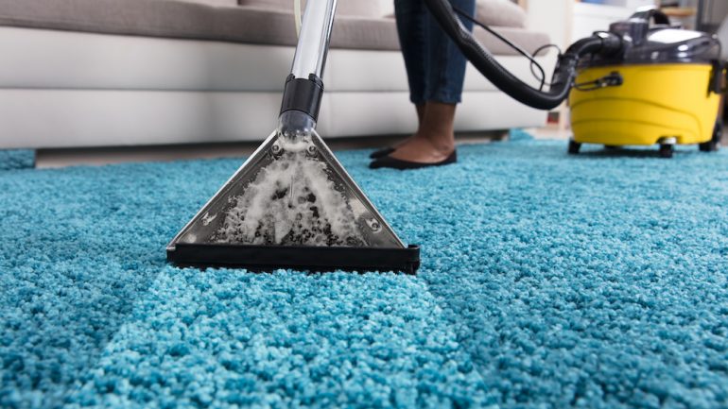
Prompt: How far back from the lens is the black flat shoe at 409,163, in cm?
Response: About 149.7 cm from the camera.

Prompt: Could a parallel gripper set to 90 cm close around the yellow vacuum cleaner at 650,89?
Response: yep

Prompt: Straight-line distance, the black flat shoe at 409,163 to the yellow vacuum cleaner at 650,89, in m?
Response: Around 0.635 m.

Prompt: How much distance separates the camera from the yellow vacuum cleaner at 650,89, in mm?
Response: The yellow vacuum cleaner at 650,89 sits about 1706 mm away.

